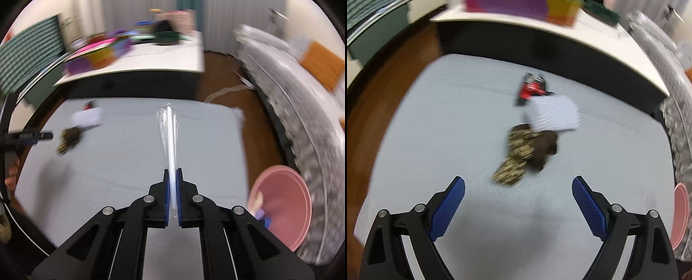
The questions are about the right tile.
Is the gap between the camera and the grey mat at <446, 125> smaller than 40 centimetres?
Yep
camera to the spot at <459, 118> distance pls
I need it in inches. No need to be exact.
9 inches
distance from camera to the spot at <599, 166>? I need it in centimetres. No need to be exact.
22 centimetres
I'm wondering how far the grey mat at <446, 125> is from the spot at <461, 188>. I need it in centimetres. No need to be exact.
14 centimetres
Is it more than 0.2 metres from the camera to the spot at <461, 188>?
Nope
